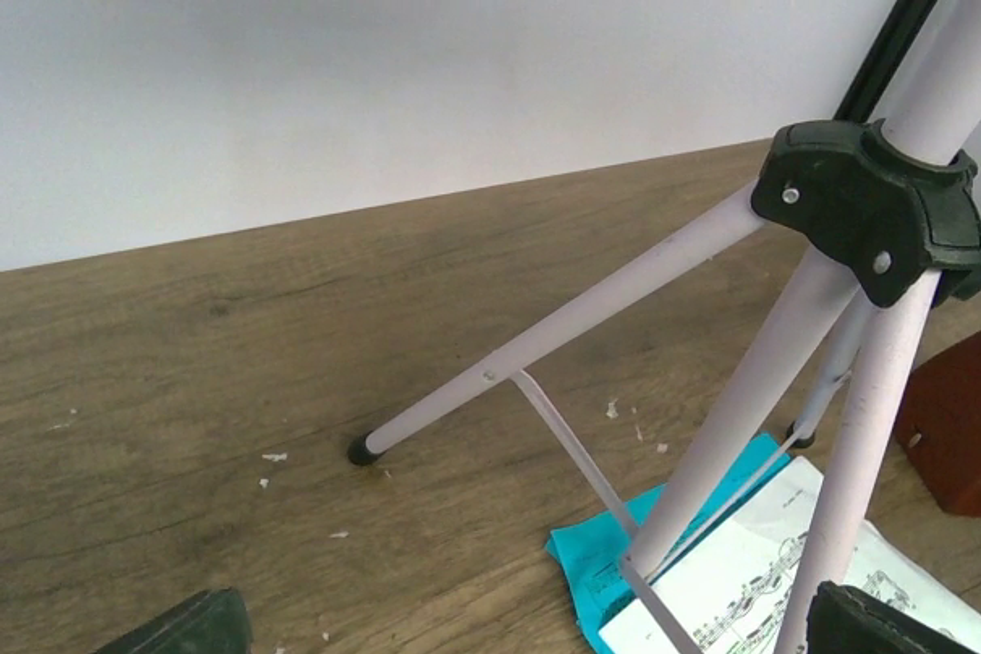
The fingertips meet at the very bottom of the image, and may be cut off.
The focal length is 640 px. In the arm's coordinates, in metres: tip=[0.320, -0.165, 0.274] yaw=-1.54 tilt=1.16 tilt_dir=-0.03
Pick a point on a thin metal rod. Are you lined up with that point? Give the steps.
Thin metal rod: pixel (724, 225)
Going straight down, the gripper lands: below the picture
Offset right in the picture ≈ 0.065 m
Offset up in the picture ≈ 0.134 m
Picture right, in the arm's axes = (cos(yaw), sin(yaw)) = (cos(-1.54), sin(-1.54)) = (0.031, -1.000)
Picture up, in the arm's axes = (-sin(yaw), cos(yaw)) = (1.000, 0.031)
Move = offset right * picture right + offset up * picture up = 0.065 * (0.031, -1.000) + 0.134 * (1.000, 0.031) = (0.136, -0.061) m
Goal = tip + move = (0.320, -0.165) + (0.136, -0.061) = (0.456, -0.226) m
Distance to move = sqrt(0.136^2 + (-0.061)^2) = 0.149 m
Lined up (within 0.02 m)? 0.149 >= 0.02, so no
